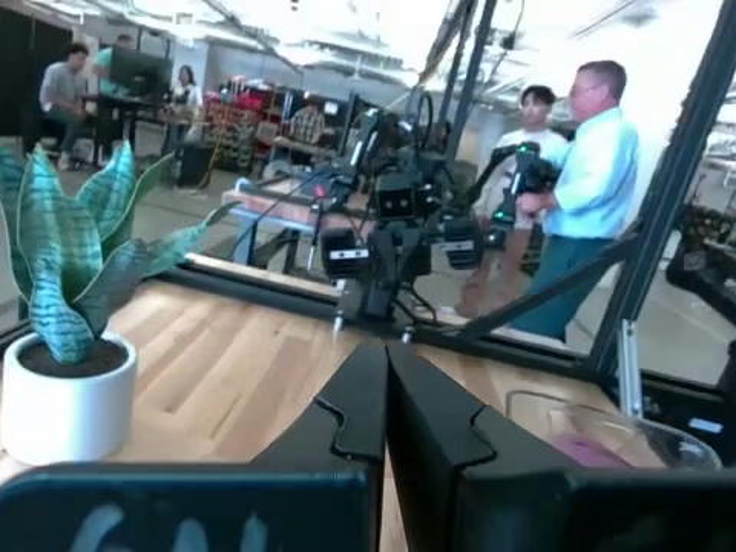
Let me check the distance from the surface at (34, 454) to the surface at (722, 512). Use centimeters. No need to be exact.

44 centimeters

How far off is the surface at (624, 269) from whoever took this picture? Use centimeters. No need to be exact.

76 centimeters

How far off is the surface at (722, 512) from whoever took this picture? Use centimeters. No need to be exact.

4 centimeters

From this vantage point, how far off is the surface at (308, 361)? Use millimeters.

612 millimeters

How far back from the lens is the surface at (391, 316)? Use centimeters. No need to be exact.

80 centimeters

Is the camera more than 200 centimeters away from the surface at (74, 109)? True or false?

true

